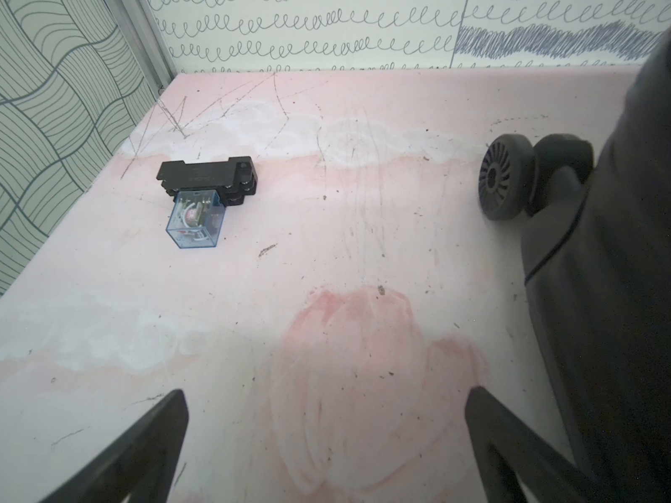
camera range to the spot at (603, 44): 32.3 cm
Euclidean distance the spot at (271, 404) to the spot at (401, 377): 6.7 cm
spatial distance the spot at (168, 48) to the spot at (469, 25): 37.9 cm
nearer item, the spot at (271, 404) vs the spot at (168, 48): the spot at (271, 404)
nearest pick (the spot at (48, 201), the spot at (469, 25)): the spot at (48, 201)
